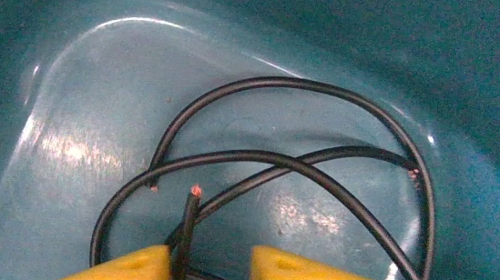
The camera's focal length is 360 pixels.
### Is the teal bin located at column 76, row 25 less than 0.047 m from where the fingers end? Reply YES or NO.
NO

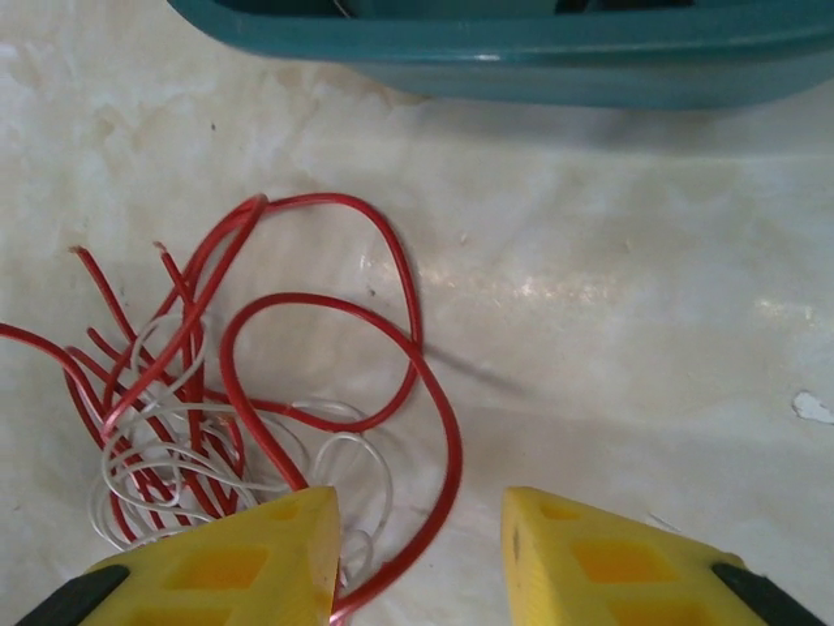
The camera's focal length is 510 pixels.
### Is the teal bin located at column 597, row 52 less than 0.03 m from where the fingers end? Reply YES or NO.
NO

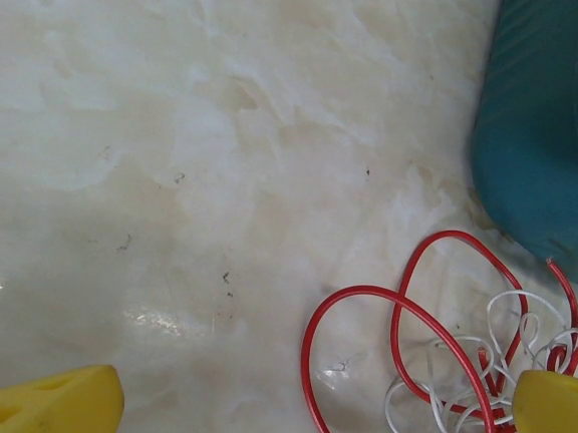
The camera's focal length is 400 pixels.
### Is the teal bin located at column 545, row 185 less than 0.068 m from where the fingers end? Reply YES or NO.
NO

